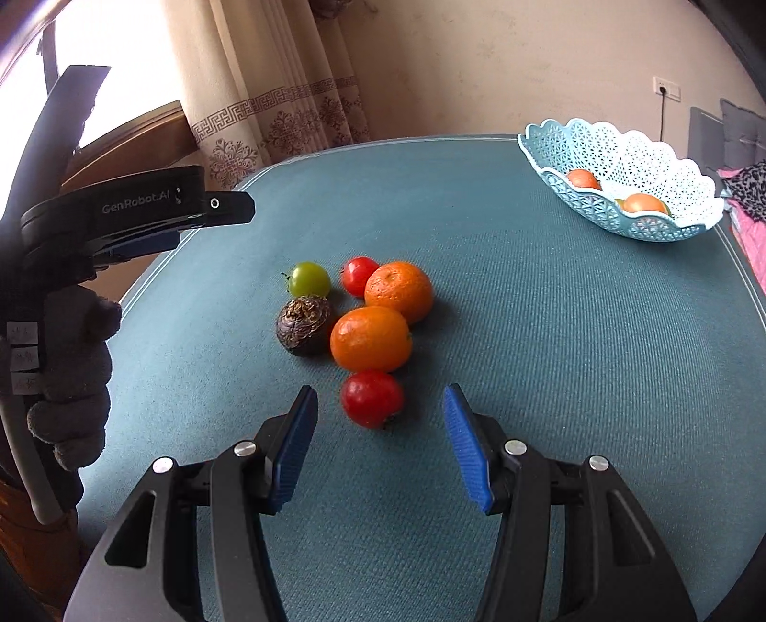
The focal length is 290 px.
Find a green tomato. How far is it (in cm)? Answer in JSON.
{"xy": [309, 280], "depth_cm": 19.3}
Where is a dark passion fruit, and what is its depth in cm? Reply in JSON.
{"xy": [304, 325], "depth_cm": 16.8}
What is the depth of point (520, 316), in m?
0.161
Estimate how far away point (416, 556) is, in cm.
9.2
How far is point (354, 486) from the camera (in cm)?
12.0
